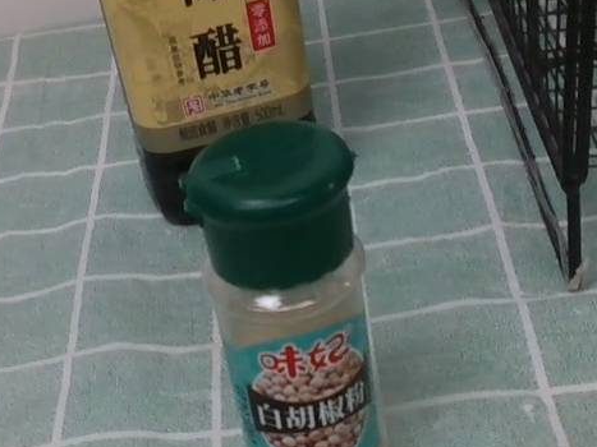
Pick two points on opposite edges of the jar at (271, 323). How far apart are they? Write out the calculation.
True size ≈ 3.5 cm
Edges: (220, 329), (365, 313)
Size in pixels = √((365 - 220)² + (329 - 313)²) = 146 px
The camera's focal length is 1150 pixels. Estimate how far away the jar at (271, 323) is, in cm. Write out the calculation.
Distance from the camera = focal length × true size / size in pixels = 1150 × 3.5 / 146 = 27.6 cm
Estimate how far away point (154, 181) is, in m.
0.42
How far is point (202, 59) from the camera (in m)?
0.38
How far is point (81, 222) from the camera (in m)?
0.43
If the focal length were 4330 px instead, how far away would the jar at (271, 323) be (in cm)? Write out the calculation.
Distance from the camera = focal length × true size / size in pixels = 4330 × 3.5 / 146 = 103.8 cm
